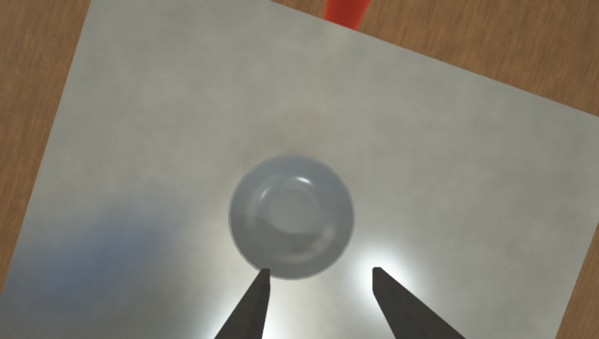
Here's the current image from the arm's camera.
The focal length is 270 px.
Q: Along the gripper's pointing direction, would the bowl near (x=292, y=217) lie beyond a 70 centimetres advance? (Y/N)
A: N
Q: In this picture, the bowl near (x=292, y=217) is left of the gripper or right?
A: left
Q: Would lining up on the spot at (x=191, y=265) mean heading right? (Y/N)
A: N
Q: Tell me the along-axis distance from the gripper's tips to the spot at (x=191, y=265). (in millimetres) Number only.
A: 300
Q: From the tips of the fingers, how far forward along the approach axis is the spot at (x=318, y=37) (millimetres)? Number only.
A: 311
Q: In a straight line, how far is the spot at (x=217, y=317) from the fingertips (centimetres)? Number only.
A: 38.6
